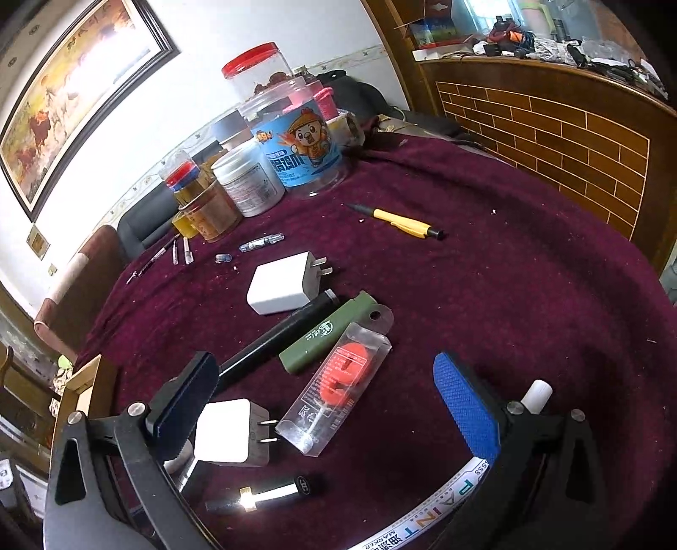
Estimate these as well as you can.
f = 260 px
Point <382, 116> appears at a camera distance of 49.6 cm.
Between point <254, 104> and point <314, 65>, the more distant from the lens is point <314, 65>.
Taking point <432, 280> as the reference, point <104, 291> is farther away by 102.4 cm.
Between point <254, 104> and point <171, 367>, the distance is 33.1 cm.
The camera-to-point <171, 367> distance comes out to 24.3 cm.
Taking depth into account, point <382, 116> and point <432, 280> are 48.3 cm apart.
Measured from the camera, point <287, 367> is 17.3 cm away.
